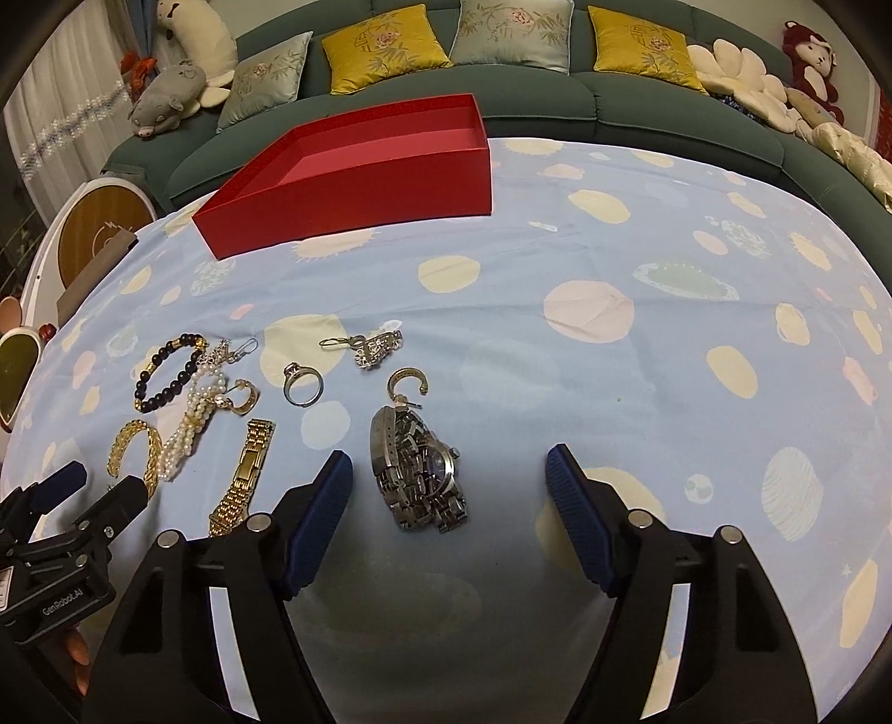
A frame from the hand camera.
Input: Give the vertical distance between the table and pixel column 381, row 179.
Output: Around 37 mm.
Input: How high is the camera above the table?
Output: Around 122 mm.
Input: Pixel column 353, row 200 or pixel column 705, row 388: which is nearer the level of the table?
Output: Pixel column 705, row 388.
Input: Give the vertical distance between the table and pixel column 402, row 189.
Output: Around 27 mm.
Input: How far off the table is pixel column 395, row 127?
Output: Around 20 mm.
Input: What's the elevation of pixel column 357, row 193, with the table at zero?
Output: Around 30 mm.
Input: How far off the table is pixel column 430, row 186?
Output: Around 27 mm.
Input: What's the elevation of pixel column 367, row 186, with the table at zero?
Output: Around 34 mm.
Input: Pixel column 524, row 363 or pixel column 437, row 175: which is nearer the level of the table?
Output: Pixel column 524, row 363.
